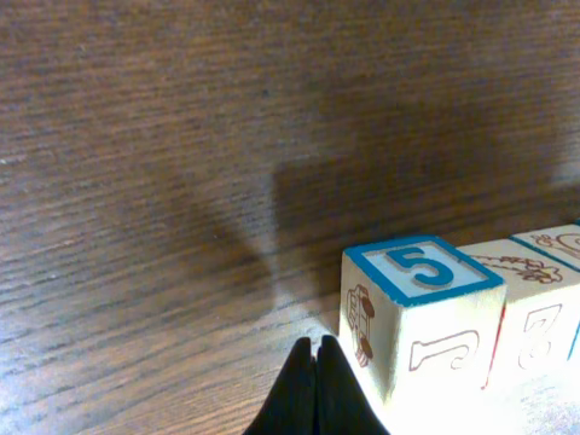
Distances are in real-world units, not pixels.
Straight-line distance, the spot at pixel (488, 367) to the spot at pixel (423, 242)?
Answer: 3.5 cm.
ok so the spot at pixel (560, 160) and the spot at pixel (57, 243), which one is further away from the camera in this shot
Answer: The spot at pixel (560, 160).
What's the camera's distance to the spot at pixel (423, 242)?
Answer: 10.7 cm.
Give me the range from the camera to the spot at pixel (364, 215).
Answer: 10.4 cm.
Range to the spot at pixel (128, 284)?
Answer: 9.1 cm.
